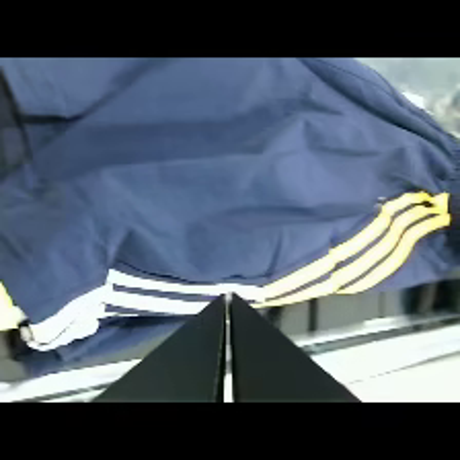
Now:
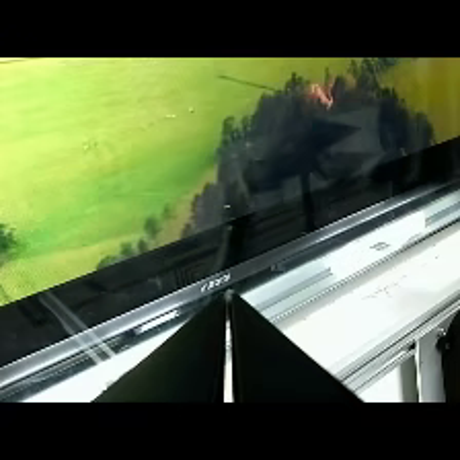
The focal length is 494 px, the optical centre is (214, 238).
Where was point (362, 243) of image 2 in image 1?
[385, 347]
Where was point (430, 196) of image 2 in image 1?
[443, 322]
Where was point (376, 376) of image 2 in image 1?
out of view
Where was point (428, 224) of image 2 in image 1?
[440, 347]
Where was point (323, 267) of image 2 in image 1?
[352, 359]
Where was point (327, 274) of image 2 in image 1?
[355, 365]
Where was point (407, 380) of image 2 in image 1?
out of view
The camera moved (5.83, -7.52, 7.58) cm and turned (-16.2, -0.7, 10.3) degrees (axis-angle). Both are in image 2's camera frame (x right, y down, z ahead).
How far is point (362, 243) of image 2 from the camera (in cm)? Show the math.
Match in image 1: (385, 347)
Lens distortion: small
With the camera's turn undone = (385, 347) rotated by (16.2, 0.7, -10.3) degrees = (394, 174)
Shift in y = 174 − 243 = -69 px
Pixels from centre = 174 − 238 = -64 px
Depth = (focal length × move down − pixels from centre × move ahead) / shift = (494 × (-7.52) − (-64) × 7.58) / (-69) = (-3714.88 − (-485.12)) / (-69) = -3229.76 / (-69) = 46.8 cm
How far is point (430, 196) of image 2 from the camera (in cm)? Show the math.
Match in image 1: (443, 322)
Lens distortion: small
With the camera's turn undone = (443, 322) rotated by (16.2, 0.7, -10.3) degrees = (450, 139)
Shift in y = 139 − 196 = -57 px
Pixels from centre = 139 − 238 = -99 px
Depth = (focal length × move down − pixels from centre × move ahead) / shift = (494 × (-7.52) − (-99) × 7.58) / (-57) = (-3714.88 − (-750.42)) / (-57) = -2964.46 / (-57) = 52.0 cm
